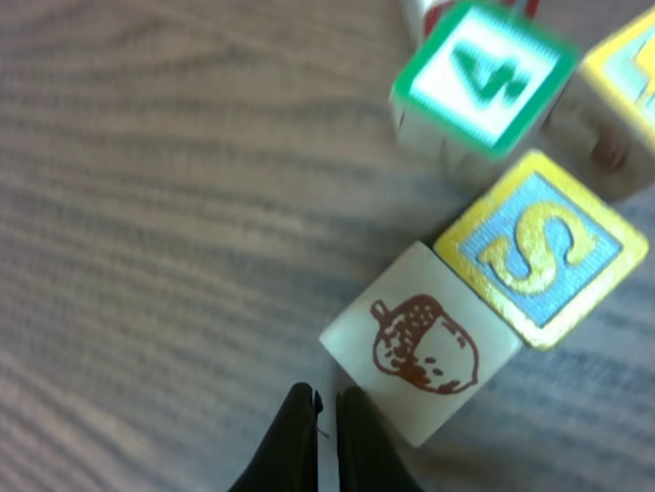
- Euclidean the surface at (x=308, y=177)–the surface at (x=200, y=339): 0.058 m
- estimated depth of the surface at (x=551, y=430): 0.110 m
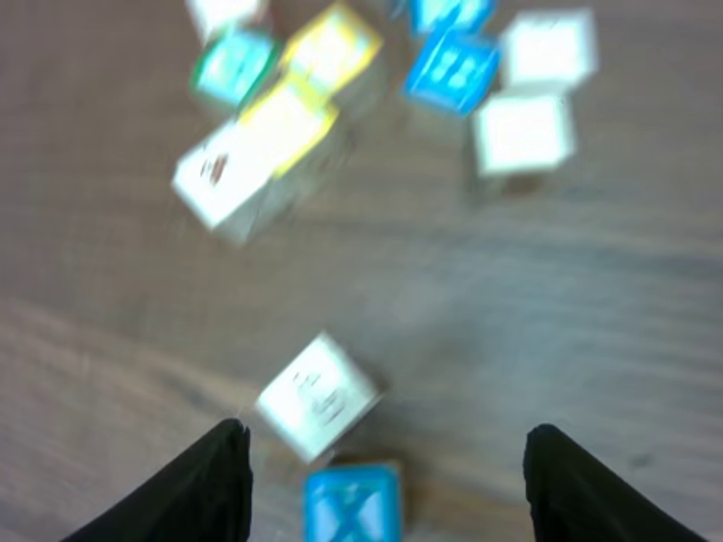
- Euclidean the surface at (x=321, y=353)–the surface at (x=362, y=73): 0.116 m
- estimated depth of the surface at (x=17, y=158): 0.251 m
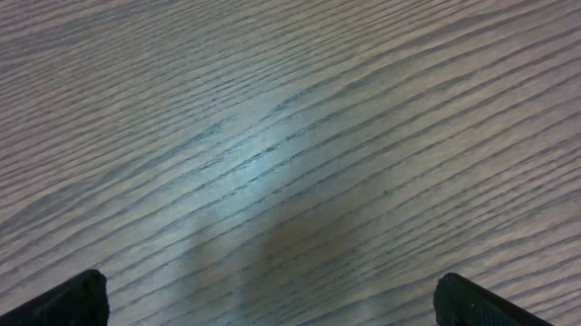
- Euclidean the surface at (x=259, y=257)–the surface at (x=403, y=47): 0.148 m
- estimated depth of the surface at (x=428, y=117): 0.192 m
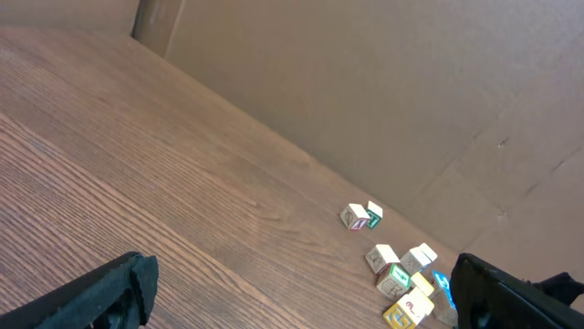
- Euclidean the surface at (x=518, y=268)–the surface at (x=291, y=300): 0.553 m
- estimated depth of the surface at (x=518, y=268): 0.599 m
